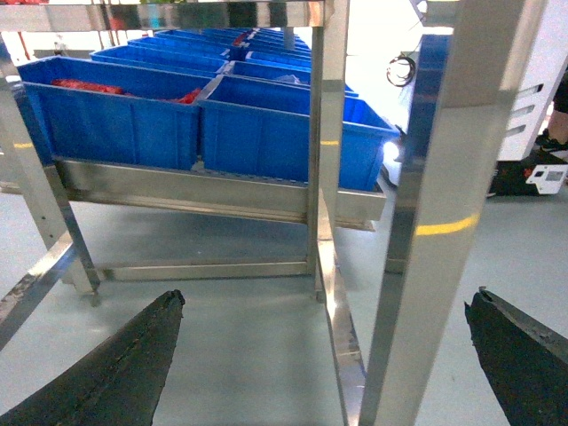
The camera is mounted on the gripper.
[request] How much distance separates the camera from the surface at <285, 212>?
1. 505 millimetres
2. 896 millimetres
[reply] 2
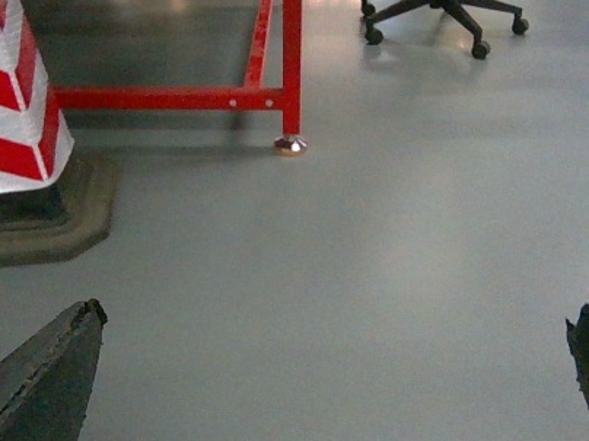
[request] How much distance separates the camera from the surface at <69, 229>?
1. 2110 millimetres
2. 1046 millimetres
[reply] 2
